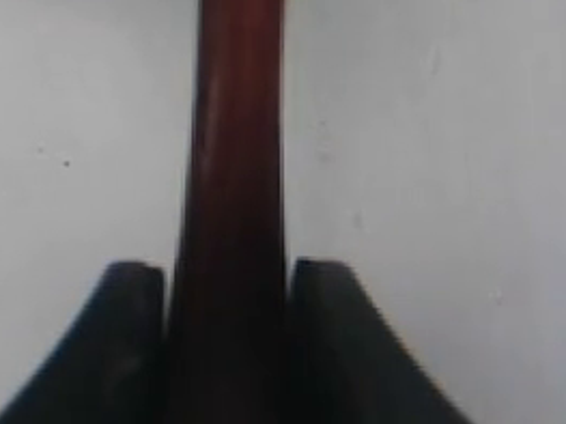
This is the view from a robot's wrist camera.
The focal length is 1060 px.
> Which of the two, pixel (524,22) or the spoon handle near (235,16), is further from the camera?
Pixel (524,22)
> Estimate, in the real 3D scene, the distance from pixel (524,22) to the spoon handle near (235,16). Round it.
17 cm
> Please verify whether the lens is less than 69 cm from pixel (22,321). True or false?
True
> What is the depth value of pixel (328,293)? Round it.
11 cm
> Work out which of pixel (1,171) and pixel (250,250) is closer to the camera.
Pixel (250,250)
> Pixel (205,188) is it farther from camera than pixel (496,205)? True or false?
False
